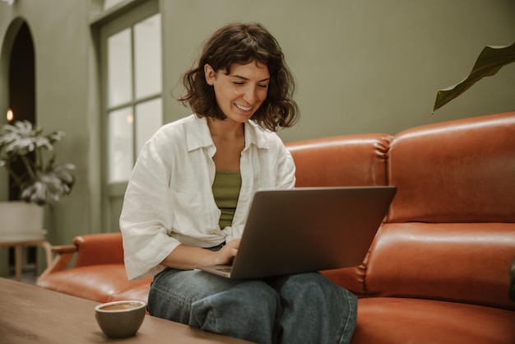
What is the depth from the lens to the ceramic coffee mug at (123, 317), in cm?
86.9
